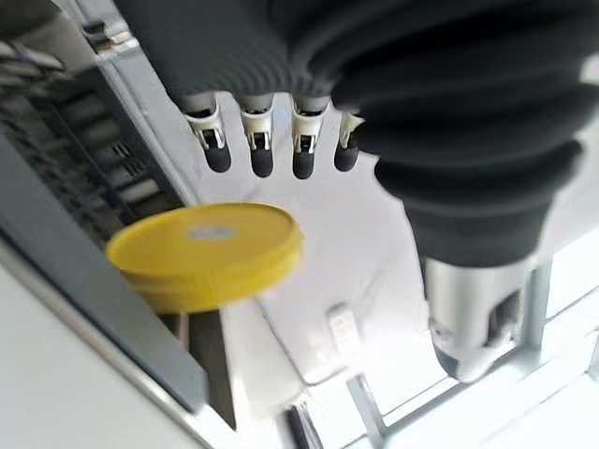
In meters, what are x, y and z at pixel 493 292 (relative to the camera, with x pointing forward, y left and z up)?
(0.077, -0.050, -0.013)

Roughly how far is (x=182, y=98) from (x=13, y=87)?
0.791 ft

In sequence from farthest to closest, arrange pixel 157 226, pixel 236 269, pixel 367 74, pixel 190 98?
pixel 157 226 > pixel 236 269 > pixel 190 98 > pixel 367 74

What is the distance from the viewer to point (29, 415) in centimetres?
6.1

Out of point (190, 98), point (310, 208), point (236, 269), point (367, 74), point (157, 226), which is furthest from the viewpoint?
point (310, 208)

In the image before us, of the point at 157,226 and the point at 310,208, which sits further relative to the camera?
the point at 310,208

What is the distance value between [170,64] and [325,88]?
0.129 ft

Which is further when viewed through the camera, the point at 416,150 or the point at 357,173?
the point at 357,173

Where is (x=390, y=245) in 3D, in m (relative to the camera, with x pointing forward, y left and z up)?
(0.829, -0.243, -0.012)

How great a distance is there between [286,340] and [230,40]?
848 mm

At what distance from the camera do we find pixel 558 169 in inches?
2.40

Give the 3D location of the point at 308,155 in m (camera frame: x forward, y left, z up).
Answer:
(0.177, -0.002, 0.052)

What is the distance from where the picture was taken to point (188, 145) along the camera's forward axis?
1.863 feet

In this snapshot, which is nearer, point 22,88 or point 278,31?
point 278,31

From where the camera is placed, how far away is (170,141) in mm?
537

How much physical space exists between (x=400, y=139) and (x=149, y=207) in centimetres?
41.6

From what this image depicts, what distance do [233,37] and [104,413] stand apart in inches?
3.85

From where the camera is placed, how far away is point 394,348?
39.86 inches

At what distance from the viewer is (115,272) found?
0.11 m

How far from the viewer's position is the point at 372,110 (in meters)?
0.07

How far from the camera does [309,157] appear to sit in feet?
0.58

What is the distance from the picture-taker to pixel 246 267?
22.6 centimetres

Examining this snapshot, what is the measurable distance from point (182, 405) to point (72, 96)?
0.41 meters
